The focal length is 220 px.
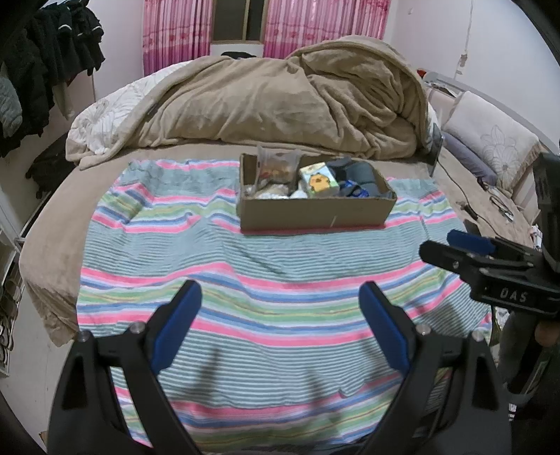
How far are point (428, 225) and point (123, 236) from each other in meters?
0.59

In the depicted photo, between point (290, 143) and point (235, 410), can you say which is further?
point (290, 143)

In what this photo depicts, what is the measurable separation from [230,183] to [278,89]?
0.34 meters

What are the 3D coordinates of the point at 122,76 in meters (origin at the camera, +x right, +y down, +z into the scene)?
(-1.745, -1.668, 1.449)

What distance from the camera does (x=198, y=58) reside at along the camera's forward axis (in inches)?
21.52

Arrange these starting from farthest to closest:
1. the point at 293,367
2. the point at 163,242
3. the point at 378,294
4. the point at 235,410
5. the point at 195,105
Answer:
the point at 195,105 → the point at 163,242 → the point at 293,367 → the point at 235,410 → the point at 378,294

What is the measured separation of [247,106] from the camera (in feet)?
1.63

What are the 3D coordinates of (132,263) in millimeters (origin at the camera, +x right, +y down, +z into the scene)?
(-213, 53, 258)

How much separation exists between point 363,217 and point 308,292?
0.502ft

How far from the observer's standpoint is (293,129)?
0.54 metres

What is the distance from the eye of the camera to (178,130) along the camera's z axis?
19.72 inches

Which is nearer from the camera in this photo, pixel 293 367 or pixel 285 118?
pixel 293 367

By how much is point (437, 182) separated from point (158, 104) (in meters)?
0.97

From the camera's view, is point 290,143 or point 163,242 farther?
point 290,143

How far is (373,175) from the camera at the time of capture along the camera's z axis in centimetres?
37.3

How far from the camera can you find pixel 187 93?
49.6cm

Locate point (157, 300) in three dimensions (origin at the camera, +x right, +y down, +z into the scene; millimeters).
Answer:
(-132, 79, 197)

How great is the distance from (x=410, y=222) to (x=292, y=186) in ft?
0.79

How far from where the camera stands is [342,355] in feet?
0.75

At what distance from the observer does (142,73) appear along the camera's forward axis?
1.88 metres

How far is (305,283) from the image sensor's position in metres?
0.28

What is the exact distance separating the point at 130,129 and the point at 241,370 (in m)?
0.63

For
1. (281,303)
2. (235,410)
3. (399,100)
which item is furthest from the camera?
(399,100)
